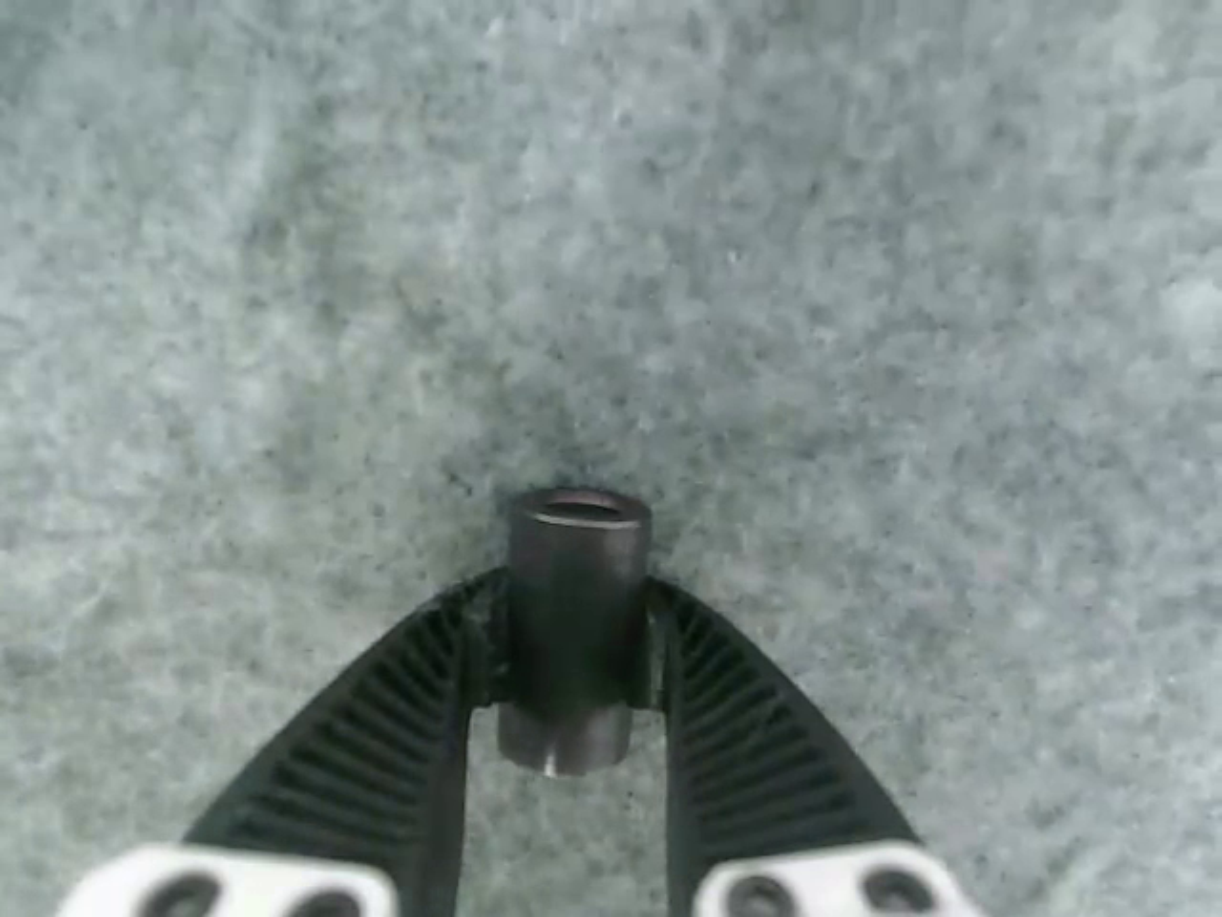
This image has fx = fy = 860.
Please, the length of the black cylindrical sleeve @ (575, 554) in cm?
=> 3.7
Please work out how wide the black cylindrical sleeve @ (575, 554) is. Give it in cm.
=> 1.8
What's the depth of the black cylindrical sleeve @ (575, 554) in this frame in cm?
=> 10.6
